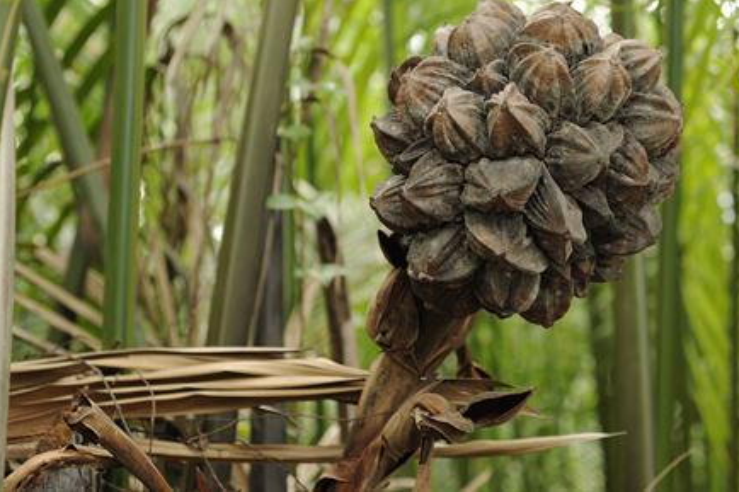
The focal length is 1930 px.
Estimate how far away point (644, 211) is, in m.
1.682
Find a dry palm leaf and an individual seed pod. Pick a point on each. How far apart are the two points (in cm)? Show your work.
Dry palm leaf: pixel (315, 453), depth ~ 196.0 cm
Individual seed pod: pixel (562, 31), depth ~ 168.4 cm
Gap across the image ~ 47.6 cm
Depth gap = 196.0 - 168.4 = 27.6 cm
Total distance = sqrt(gap across the image**2 + depth gap**2) = sqrt(47.6**2 + 27.6**2) = 55.0 cm
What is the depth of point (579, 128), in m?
1.644
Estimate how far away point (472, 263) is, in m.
1.630
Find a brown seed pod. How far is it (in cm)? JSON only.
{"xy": [521, 162], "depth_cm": 162.9}
